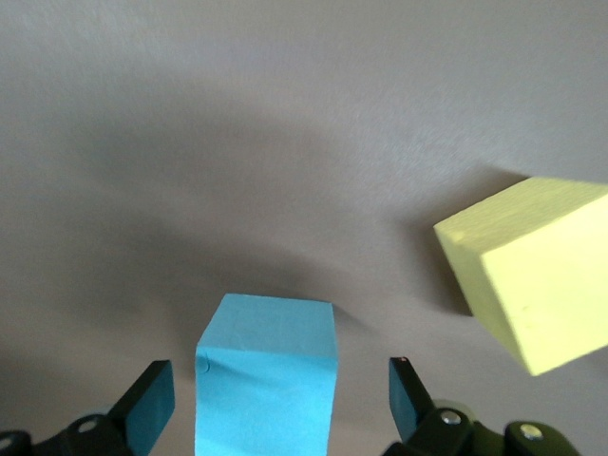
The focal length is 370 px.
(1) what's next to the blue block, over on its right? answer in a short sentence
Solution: a yellow block is to the right of the blue one.
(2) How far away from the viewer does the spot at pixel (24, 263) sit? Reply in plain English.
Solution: In this image, the depth of the spot at pixel (24, 263) is roughly 8.1in.
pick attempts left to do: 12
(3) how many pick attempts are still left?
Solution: 12 pick attempts
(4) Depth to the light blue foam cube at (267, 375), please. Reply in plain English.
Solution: The light blue foam cube at (267, 375) appears at a camera distance of 6.1in.
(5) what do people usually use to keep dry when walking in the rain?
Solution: an umbrella or raincoat
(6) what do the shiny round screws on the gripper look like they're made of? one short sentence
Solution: they look like they're made of metal.
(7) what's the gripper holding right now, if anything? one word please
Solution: nothing
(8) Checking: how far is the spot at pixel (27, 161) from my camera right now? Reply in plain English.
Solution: The estimated depth of the spot at pixel (27, 161) from the camera is 7.6in.
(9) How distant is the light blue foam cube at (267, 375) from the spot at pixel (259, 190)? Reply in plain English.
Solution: In the real scene, the spot at pixel (259, 190) and the light blue foam cube at (267, 375) are separated by 3.6in, point to point.
